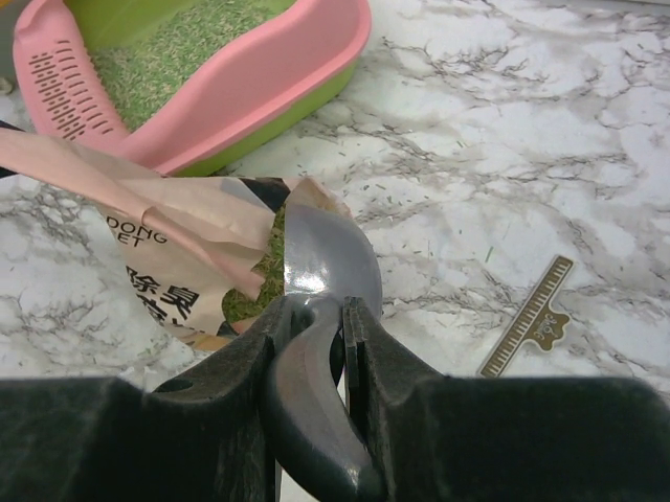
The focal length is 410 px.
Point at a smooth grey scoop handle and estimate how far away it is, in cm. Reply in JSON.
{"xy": [317, 445], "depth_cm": 7.1}
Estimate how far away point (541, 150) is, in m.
0.448
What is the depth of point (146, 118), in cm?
49.2
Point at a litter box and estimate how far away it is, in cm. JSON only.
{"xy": [280, 70], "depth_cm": 38.2}
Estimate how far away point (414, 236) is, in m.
0.442
